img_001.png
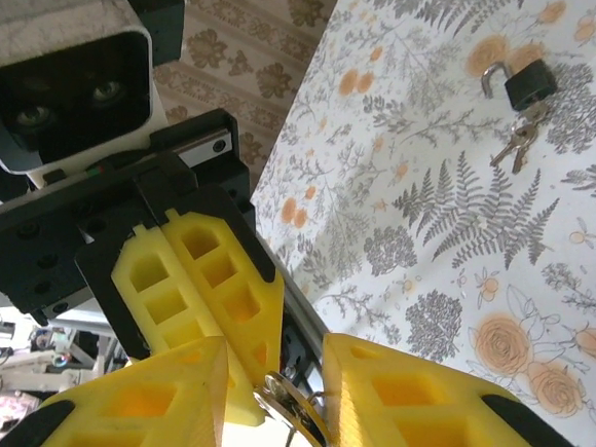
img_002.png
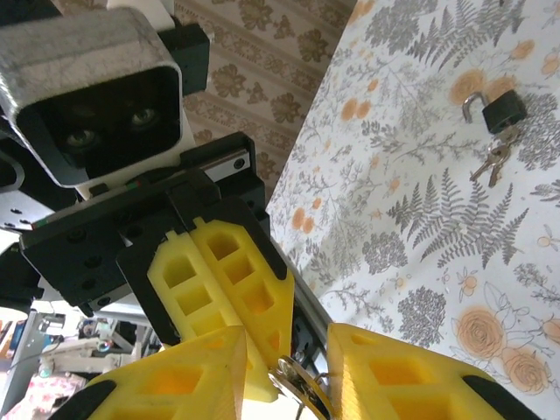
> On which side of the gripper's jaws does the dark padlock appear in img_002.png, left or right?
Right
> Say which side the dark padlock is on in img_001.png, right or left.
Right
